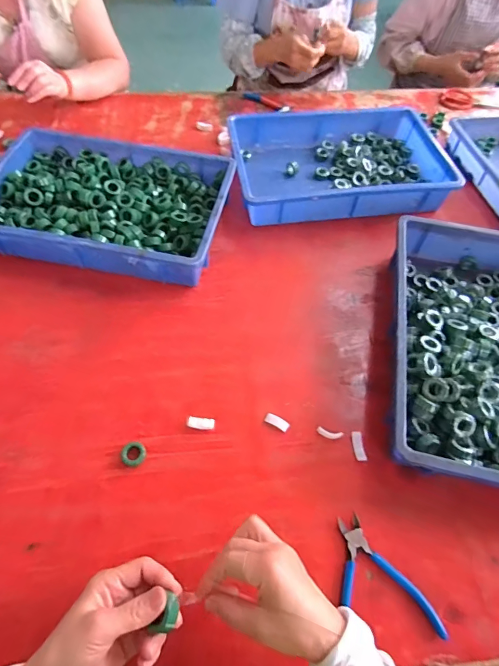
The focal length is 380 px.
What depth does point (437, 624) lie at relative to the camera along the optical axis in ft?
1.398

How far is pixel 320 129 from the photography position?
89.3 cm

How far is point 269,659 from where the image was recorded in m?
0.410

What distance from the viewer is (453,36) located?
1.157 metres

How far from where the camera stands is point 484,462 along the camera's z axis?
499mm

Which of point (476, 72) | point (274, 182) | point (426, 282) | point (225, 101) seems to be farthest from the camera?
point (476, 72)

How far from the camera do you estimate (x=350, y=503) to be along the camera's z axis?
1.625 ft

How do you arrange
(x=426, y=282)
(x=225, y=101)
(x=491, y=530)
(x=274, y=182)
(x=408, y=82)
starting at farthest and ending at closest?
(x=408, y=82) > (x=225, y=101) > (x=274, y=182) > (x=426, y=282) > (x=491, y=530)

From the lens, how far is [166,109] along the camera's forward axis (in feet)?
3.195

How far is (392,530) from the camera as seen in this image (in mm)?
485

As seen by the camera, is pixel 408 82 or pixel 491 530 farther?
pixel 408 82

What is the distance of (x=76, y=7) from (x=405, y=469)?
49.08 inches

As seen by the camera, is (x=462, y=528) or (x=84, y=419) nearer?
(x=462, y=528)

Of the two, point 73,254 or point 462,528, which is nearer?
point 462,528

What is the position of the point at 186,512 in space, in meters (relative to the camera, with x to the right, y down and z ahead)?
(-0.080, 0.227, 0.483)

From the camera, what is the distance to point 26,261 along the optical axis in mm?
702

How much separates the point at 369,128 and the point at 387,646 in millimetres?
963

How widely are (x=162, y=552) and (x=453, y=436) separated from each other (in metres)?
0.390

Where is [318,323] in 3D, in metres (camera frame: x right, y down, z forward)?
(0.116, -0.016, 0.639)

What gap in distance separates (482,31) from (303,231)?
0.974 meters

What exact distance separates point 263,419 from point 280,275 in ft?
0.934

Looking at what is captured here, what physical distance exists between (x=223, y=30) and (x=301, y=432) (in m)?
1.164

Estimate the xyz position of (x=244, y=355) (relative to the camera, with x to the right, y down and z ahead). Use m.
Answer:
(-0.008, 0.036, 0.603)
